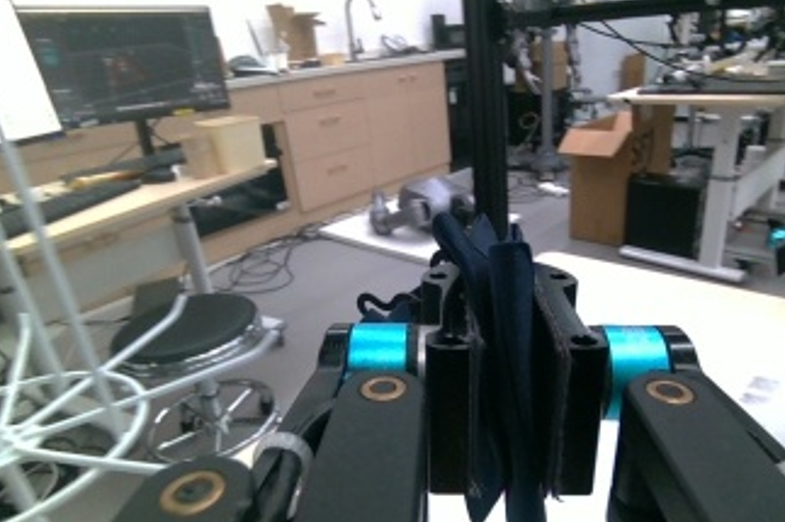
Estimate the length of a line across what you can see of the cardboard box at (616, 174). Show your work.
Actual size: about 59.9 cm
Endpoints: (616, 115), (616, 244)
Size in pixels = 244 - 115 = 129 px
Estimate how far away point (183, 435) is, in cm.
139.1
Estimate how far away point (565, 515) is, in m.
0.388
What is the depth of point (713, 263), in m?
2.063
